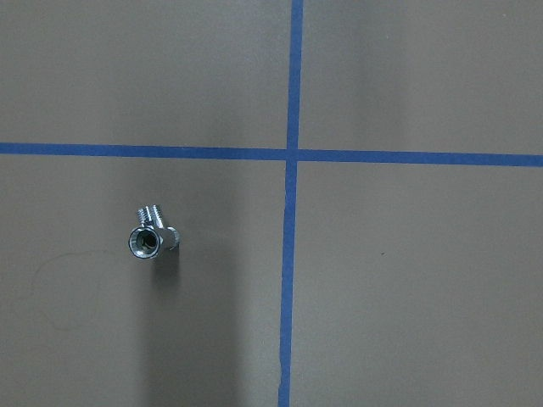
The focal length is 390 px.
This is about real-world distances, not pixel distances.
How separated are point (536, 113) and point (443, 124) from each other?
79 millimetres

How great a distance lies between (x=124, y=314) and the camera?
13.73 inches

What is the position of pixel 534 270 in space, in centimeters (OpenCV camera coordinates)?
(22.5, 5.9, 33.4)

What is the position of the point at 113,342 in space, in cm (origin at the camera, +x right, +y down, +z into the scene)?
(-14.2, 12.5, 35.0)

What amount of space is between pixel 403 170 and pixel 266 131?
0.122 metres

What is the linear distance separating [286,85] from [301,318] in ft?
0.667

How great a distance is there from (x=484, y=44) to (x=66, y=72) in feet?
1.187

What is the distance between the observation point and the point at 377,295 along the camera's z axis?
0.340 meters

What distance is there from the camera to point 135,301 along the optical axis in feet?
1.142

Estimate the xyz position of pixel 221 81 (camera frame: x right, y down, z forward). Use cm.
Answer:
(-4.3, -10.5, 34.0)

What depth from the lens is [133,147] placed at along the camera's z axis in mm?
345

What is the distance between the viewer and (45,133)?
0.348 meters

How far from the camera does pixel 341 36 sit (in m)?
0.335

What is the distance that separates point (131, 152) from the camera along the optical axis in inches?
13.57

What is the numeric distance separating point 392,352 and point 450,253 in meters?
0.099

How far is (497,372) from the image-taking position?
0.337 metres

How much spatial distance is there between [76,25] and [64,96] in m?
0.063

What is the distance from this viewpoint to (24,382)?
0.354 metres
